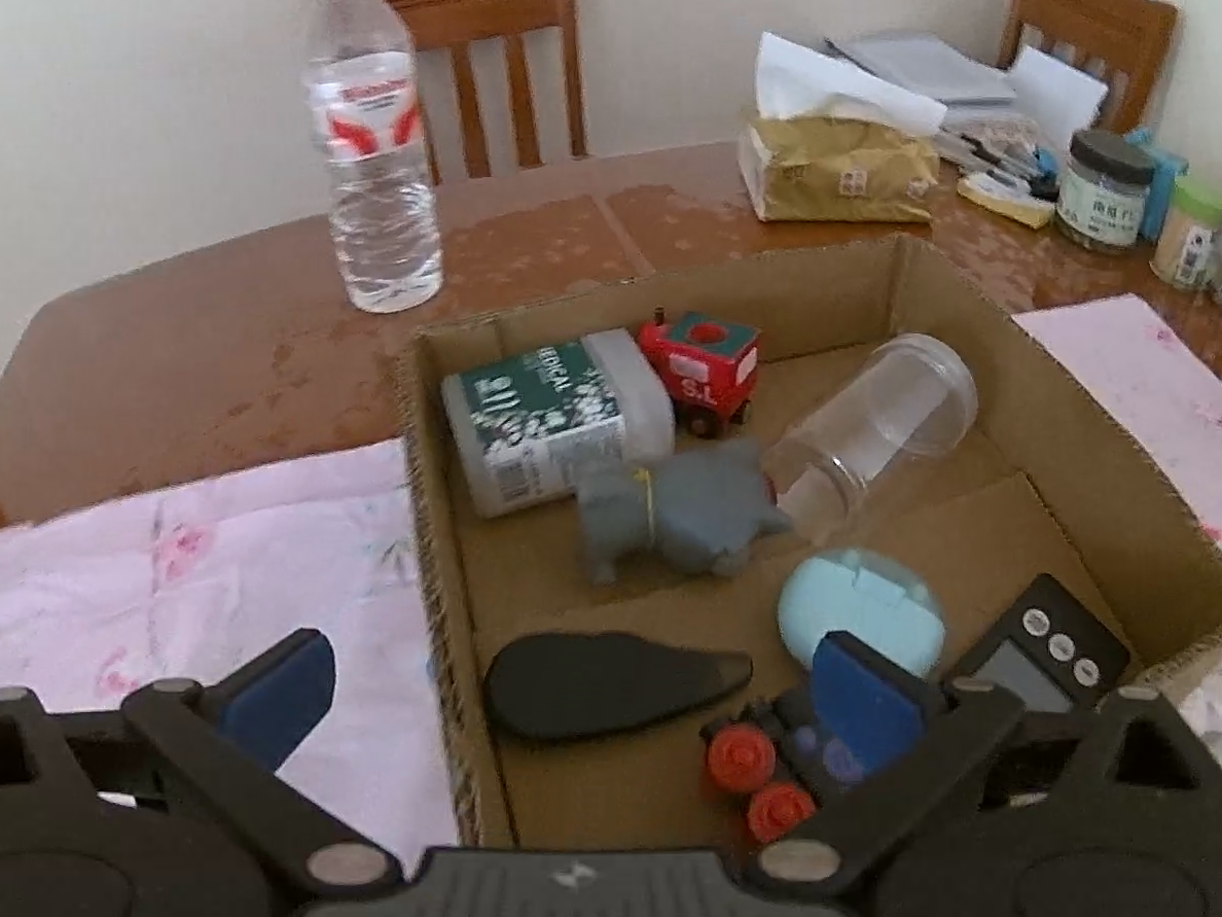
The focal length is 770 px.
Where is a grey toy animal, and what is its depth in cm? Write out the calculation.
Position in the image: (698, 505)
Edges: (584, 538), (771, 499)
Span in pixels = sqrt((771 - 584)**2 + (538 - 499)**2) = 191 px
Actual span ~ 6.6 cm
Distance from the camera = focal length * actual span / span in pixels = 770 * 6.6 / 191 = 26.6 cm
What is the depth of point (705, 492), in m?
0.26
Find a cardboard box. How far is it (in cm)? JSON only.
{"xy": [1047, 487], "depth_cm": 27.9}
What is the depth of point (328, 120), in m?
0.37
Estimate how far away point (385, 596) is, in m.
0.30
